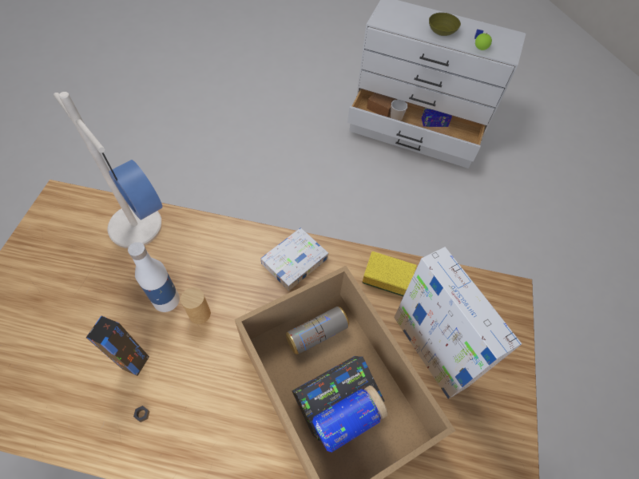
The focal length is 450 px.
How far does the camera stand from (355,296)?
97.7 cm

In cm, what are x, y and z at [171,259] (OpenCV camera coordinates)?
(-36.1, 4.8, 110.7)

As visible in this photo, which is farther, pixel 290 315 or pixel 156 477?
pixel 290 315

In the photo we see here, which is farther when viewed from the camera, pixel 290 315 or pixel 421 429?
pixel 290 315

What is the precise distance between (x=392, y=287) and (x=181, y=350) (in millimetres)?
492

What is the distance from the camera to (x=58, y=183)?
121.4cm

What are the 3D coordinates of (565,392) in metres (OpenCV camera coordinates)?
(1.001, 0.621, 1.846)

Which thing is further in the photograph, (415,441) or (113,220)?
(113,220)

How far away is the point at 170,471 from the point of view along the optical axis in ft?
2.84

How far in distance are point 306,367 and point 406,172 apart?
5.462 ft

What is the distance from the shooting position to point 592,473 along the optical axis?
1691mm

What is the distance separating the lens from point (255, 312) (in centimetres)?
91.4

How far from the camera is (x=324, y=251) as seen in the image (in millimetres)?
1102

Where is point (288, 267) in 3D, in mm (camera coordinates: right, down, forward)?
(-73, 67, 1075)

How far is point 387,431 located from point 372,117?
175.3cm

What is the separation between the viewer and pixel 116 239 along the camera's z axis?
1.11m

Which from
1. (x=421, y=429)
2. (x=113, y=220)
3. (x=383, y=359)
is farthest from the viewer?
(x=113, y=220)

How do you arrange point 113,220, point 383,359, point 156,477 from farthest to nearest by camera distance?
point 113,220 → point 383,359 → point 156,477

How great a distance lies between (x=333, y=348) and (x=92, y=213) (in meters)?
0.71

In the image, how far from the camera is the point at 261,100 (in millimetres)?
2678

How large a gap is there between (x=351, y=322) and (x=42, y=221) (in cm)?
81.4

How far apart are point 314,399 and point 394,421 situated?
18.5cm

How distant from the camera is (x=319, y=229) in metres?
2.22
